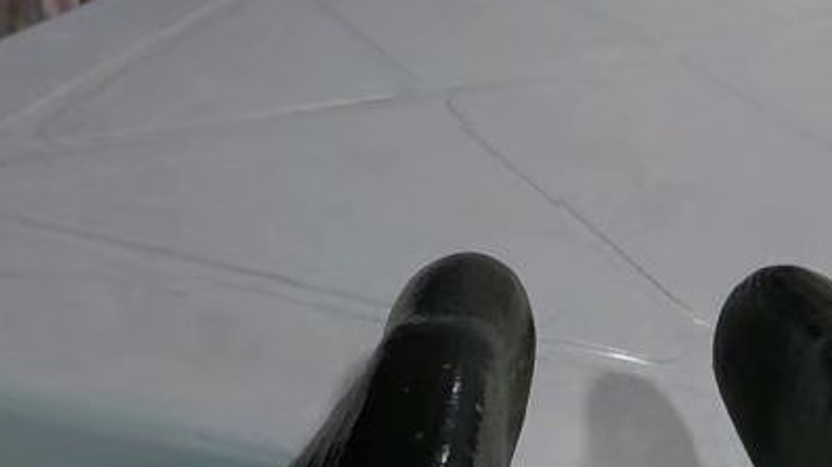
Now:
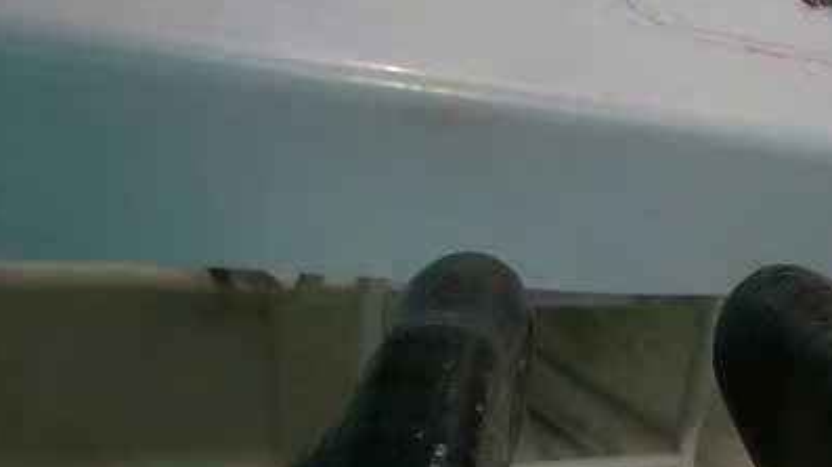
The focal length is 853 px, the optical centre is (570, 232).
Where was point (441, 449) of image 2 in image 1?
on the gripper
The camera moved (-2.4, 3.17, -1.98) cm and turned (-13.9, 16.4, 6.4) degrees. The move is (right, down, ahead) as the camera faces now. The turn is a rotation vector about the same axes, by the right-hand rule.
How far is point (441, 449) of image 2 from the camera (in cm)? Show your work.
Match in image 1: it moves with the camera, so can't triangulate
Depth by eye ≈ 6.3 cm
